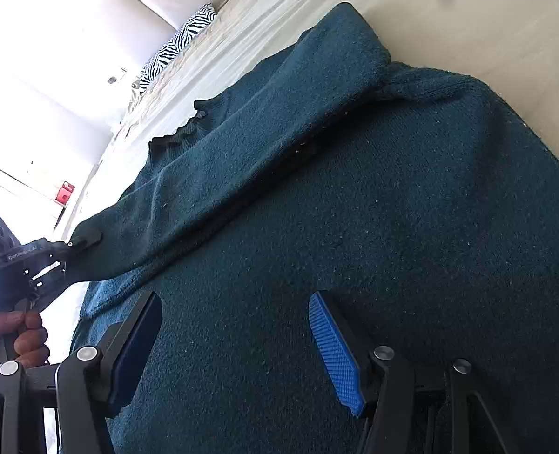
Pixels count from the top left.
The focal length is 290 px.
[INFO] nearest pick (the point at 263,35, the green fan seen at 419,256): Not visible.
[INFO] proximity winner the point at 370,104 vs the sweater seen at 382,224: sweater seen at 382,224
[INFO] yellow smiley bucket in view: No.
